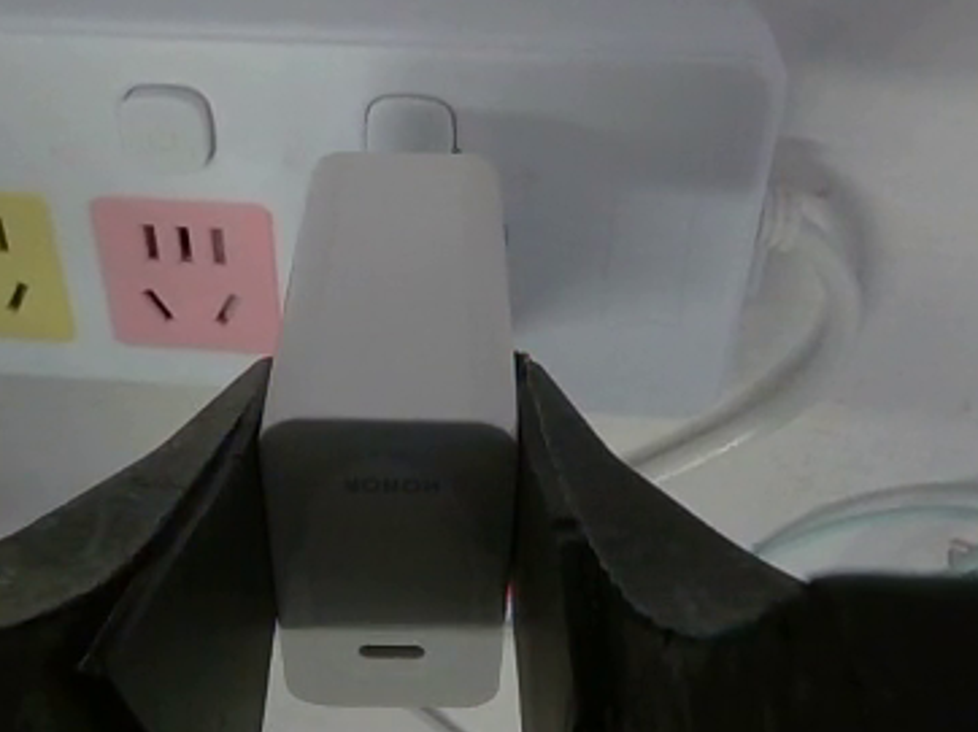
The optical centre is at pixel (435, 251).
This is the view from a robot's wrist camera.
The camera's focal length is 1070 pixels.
Q1. Estimate where the strip is relative to the camera in 3D, returning x, y, z in centimeters with axes x forward, y right, z up.
A1. (17.4, 3.2, 2.1)

Q2. Estimate the camera-relative 3D coordinates of the plug. Units: centimeters. Axes: x forward, y right, z up.
A2. (11.8, -0.5, -1.6)

